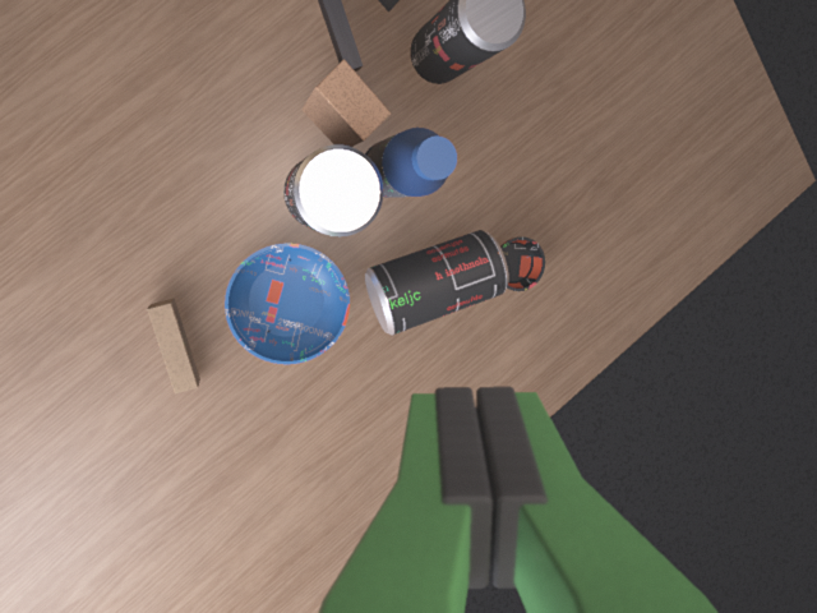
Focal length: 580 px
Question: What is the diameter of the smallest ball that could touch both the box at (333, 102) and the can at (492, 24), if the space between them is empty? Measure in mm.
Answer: 72

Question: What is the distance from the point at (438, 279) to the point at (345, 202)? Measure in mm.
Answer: 127

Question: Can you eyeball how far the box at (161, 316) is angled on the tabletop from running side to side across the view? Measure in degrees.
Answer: 77

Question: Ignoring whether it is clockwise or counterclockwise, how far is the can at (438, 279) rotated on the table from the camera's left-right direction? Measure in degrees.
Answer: 17

